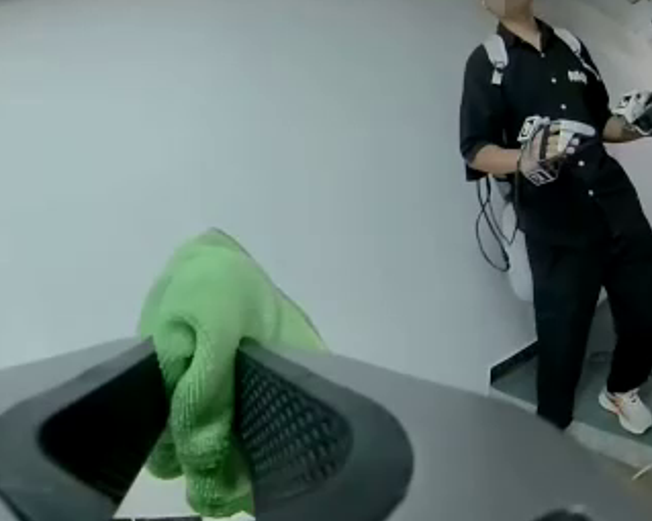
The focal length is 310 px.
Input: Work out how far the spot at column 13, row 174 is from the spot at column 84, row 41. In cm, please.
Output: 66.7
Input: Is it more than 40 centimetres from the camera to the spot at column 84, row 41? (Y/N)
Output: Y
Input: Which is the more faraway one, the spot at column 301, row 399 or the spot at column 117, row 84?
Output: spot at column 117, row 84
Input: Quick sanity check: the spot at column 95, row 199 more than 170 centimetres out from the camera? (Y/N)
Output: N
Input: Please tell me the depth of the spot at column 105, row 391 as seen from the camera. In cm, please.
Output: 6.5
Input: At what distance from the camera does the spot at column 13, row 174 appear? In cm, please.
Output: 72.5
Input: Give me the depth of the spot at column 293, row 139. In cm, please.
Output: 115.8
